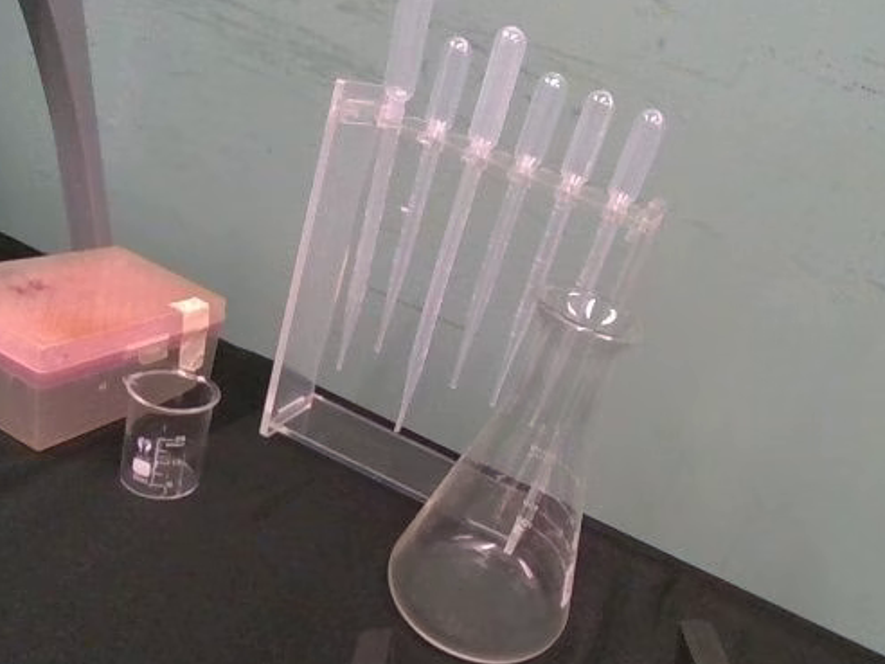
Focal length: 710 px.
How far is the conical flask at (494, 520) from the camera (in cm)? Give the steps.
Real span ≈ 15.7 cm
Edges: (462, 658), (549, 291)
Span in pixels = √((549 − 462)² + (658 − 291)²) = 377 px
Distance = focal length × real span / span in pixels = 710 × 15.7 / 377 = 29.6 cm
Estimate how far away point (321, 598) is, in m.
0.302
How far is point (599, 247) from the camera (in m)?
0.328
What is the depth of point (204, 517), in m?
0.321
